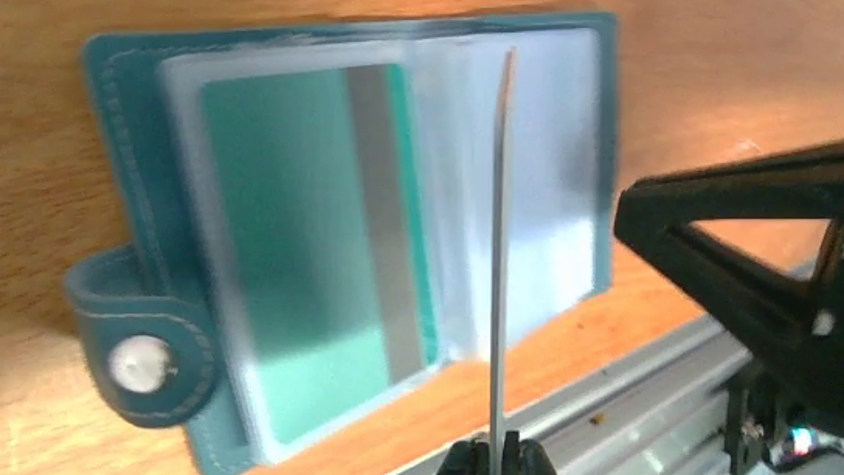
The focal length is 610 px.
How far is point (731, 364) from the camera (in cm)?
35.0
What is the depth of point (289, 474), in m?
0.164
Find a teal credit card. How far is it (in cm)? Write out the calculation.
Pixel: (326, 308)
Endpoints: (296, 74), (338, 427)
Apparent size = √((338 − 296)² + (427 − 74)²) = 355 px
Real size ≈ 8.8 cm
Depth = focal length × real size ÷ apparent size = 610 × 8.8 ÷ 355 = 15.1 cm
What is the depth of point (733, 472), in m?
0.365
